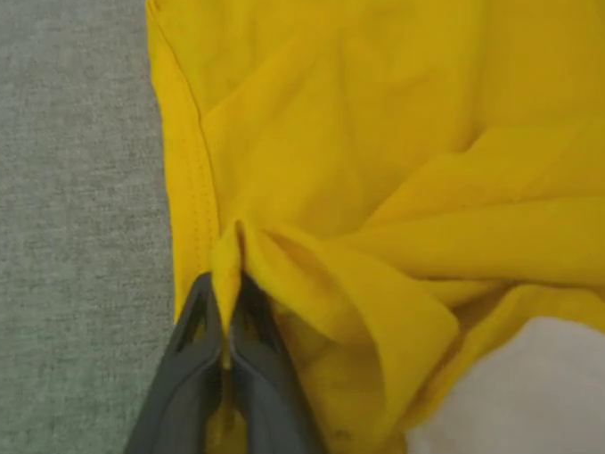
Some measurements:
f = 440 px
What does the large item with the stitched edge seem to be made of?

It seems to be made of soft fabric.

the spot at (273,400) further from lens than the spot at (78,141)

Nope.

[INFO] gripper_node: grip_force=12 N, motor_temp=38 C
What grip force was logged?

The logged grip force was 12 N.

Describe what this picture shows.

A close-up of a dark gripper at a rumpled piece of cloth lying on a plain grey surface, with something whitish in the lower right corner.

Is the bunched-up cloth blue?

No, it's yellow.

